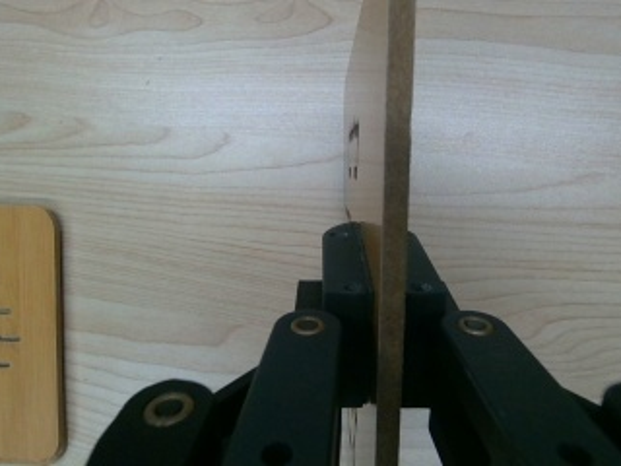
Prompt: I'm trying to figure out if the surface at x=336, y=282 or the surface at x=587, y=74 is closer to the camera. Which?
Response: the surface at x=336, y=282

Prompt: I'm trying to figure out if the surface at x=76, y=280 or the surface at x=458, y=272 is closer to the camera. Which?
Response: the surface at x=458, y=272

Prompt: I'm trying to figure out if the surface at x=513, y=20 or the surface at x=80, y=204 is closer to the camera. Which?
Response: the surface at x=513, y=20

